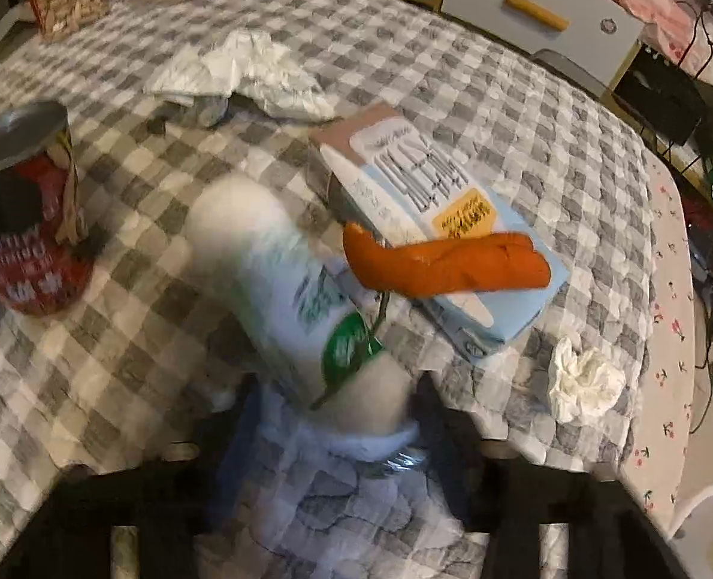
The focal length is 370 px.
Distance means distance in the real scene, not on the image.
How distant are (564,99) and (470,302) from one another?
0.26 meters

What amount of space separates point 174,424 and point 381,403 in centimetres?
8.0

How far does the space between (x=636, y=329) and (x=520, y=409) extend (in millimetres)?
102

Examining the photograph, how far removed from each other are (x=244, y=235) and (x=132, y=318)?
0.233 feet

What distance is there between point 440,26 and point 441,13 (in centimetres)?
43.7

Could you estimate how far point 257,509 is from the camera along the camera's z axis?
11.4 cm

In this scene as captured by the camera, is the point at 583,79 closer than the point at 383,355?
No

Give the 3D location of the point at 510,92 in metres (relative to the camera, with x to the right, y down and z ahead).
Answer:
(0.124, -0.156, 0.246)

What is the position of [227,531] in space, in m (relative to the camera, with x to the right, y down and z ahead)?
(-0.046, 0.089, 0.108)

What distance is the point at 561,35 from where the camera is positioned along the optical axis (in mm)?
476

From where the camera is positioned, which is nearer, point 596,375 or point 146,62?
point 596,375

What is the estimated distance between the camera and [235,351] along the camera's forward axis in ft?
0.45

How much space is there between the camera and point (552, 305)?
168mm

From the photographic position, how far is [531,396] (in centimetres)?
14.7

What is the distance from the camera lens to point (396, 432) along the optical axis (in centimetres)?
10.8

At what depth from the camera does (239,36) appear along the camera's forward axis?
16.5cm

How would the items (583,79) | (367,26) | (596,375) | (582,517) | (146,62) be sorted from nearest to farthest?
(582,517), (596,375), (146,62), (367,26), (583,79)

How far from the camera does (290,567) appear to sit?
10.5cm

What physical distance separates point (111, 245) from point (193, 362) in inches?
2.93

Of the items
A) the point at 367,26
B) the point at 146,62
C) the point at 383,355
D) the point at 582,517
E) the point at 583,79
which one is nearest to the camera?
the point at 582,517

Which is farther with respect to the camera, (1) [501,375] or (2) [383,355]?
(1) [501,375]

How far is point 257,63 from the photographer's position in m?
0.16

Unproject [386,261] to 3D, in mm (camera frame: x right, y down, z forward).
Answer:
(9, -8, 108)
